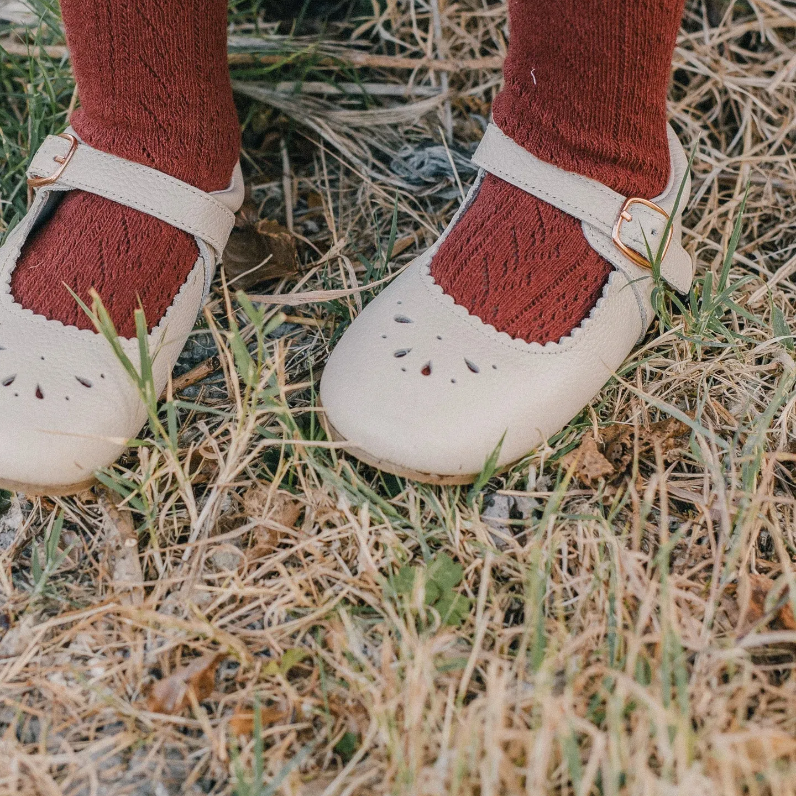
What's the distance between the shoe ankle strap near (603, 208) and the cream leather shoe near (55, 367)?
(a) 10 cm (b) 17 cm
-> b
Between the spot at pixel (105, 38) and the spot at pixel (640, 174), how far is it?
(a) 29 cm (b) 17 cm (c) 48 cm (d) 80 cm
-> b
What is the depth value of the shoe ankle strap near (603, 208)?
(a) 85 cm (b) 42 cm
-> b
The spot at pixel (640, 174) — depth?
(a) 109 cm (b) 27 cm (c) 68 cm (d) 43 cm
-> d
